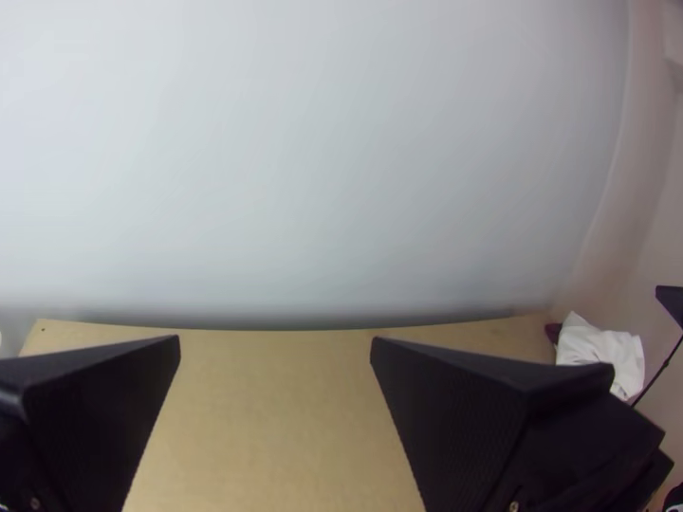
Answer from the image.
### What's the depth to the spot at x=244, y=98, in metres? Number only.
0.416

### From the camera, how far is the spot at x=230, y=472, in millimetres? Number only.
290

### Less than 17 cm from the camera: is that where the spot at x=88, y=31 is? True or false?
False.

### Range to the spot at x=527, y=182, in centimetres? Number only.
67.9

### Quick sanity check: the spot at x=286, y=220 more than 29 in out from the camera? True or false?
False.

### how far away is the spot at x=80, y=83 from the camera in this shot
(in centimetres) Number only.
32.0

